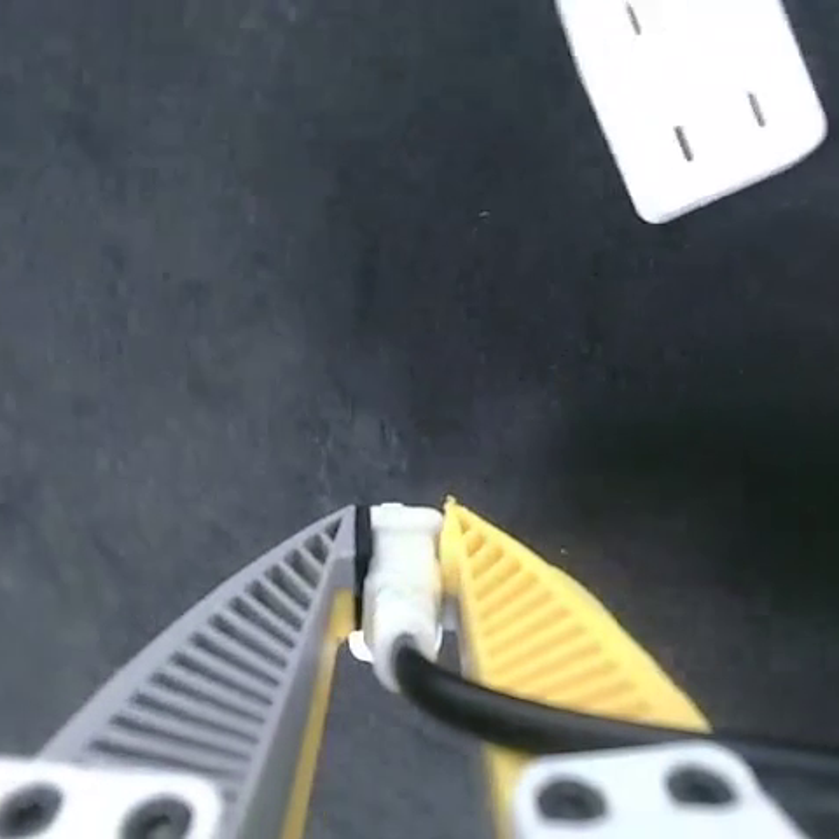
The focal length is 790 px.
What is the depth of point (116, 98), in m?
0.171
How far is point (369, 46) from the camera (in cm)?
15.9
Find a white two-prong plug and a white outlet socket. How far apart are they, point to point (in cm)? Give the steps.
White two-prong plug: at (397, 586), depth ≈ 11.8 cm
White outlet socket: at (691, 97), depth ≈ 13.0 cm
Gap in the image plane ≈ 9.1 cm
Depth gap = 13.0 - 11.8 = 1.2 cm
Straight-line distance = √(gap in the image plane² + depth gap²) = √(9.1² + 1.2²) = 9.2 cm
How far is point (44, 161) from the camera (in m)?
0.175
